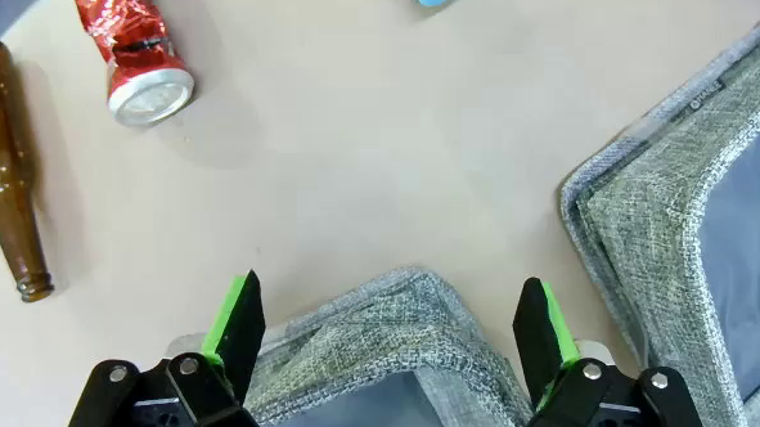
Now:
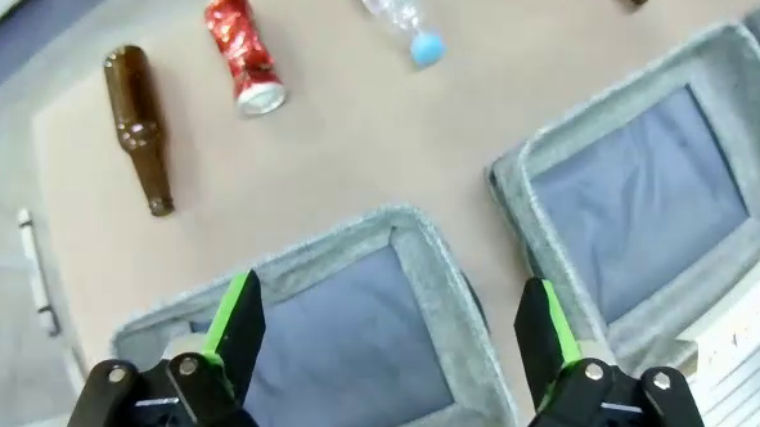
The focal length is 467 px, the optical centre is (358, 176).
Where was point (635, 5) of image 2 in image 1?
out of view
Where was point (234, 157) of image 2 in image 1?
[126, 198]
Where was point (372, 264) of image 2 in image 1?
hidden
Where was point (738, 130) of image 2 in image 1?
out of view
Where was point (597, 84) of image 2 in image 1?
[715, 35]
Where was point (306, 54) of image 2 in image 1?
[227, 10]
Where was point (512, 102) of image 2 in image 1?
[594, 69]
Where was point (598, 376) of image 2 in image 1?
on the gripper
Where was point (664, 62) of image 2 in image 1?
out of view
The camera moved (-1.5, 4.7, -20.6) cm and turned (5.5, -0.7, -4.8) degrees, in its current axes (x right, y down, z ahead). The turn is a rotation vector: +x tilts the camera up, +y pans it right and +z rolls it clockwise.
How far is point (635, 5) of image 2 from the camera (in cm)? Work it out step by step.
Match in image 1: out of view, so can't triangulate
Estimated depth ≈ 43.7 cm
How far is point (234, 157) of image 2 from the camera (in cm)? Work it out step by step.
Match in image 1: (126, 198)
Lens distortion: too large to triangulate
Estimated depth ≈ 47.3 cm
